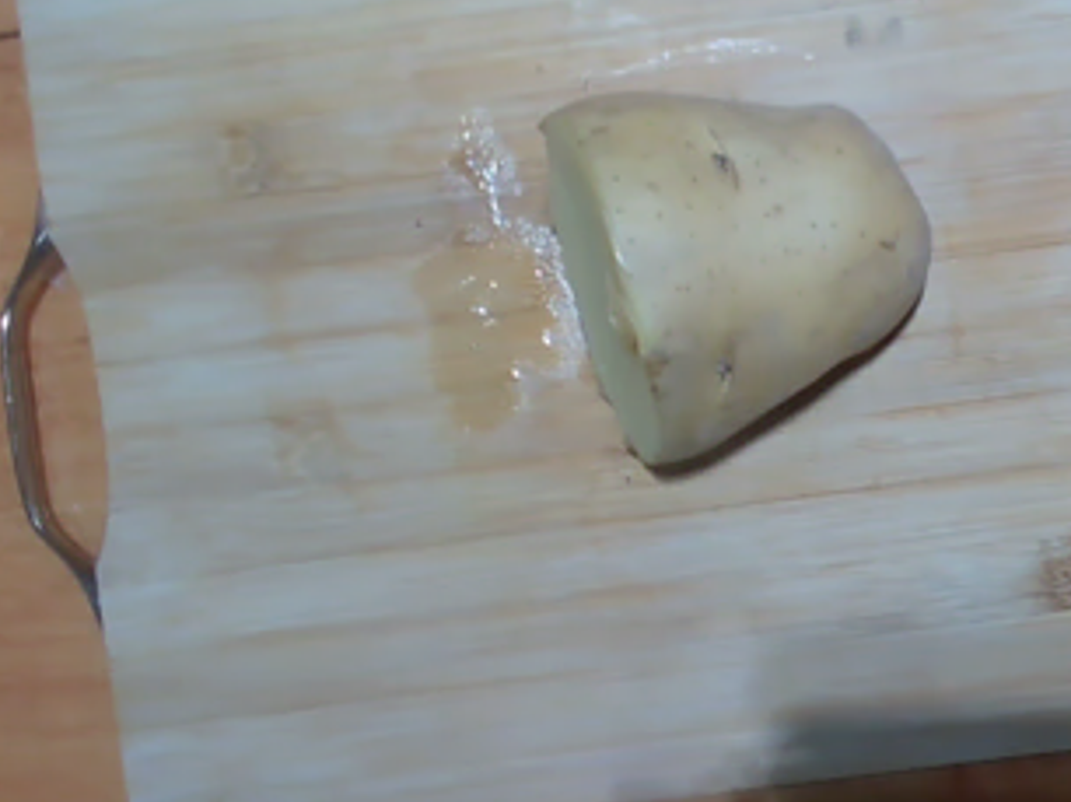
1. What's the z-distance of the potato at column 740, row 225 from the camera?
35.2 centimetres
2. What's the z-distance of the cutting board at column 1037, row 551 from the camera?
41.2 centimetres
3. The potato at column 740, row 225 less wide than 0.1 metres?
yes
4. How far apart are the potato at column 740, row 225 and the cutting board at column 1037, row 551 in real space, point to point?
12.4 centimetres
